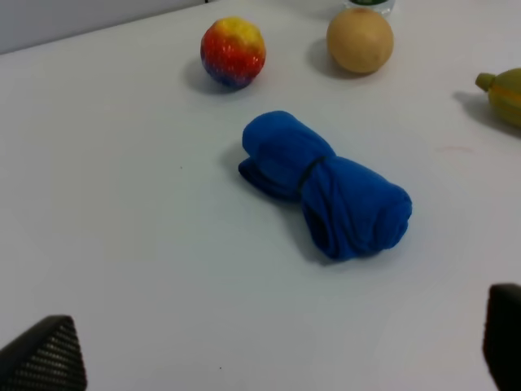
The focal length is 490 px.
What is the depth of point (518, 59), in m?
0.550
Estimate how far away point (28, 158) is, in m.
0.533
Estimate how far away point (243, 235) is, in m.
0.446
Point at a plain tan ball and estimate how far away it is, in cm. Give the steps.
Position in the image: (359, 38)
Edges: (327, 41), (393, 41)
Apparent size = 393 - 327 = 66 px
True size ≈ 7.0 cm
Depth = focal length * true size / apparent size = 490 * 7.0 / 66 = 52.0 cm
